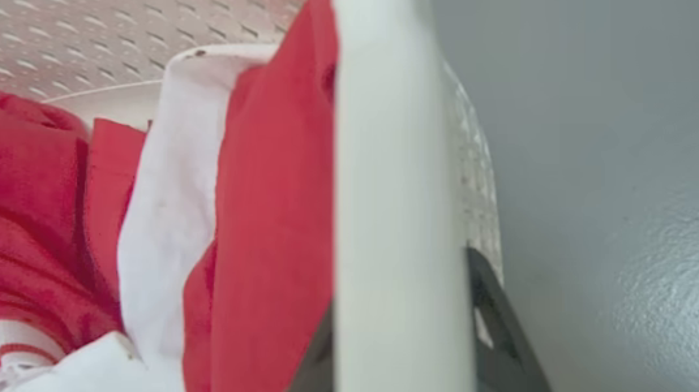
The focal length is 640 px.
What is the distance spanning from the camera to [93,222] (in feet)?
0.610

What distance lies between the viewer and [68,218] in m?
0.187

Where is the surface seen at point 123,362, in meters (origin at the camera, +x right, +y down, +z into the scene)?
(-0.056, 0.042, 0.163)

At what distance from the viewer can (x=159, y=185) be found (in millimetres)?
173

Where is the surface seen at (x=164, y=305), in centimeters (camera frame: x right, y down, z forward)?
(-4.6, 2.8, 16.4)

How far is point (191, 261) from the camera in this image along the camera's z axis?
165 millimetres

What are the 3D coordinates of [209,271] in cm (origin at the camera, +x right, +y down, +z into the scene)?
(-3.4, 1.9, 16.0)

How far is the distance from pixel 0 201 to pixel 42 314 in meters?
0.033

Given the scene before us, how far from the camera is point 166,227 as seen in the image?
6.64 inches

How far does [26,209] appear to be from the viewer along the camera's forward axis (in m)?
0.182

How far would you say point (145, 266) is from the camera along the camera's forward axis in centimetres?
16.7

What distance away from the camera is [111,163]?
18.9cm

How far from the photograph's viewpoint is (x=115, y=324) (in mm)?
179
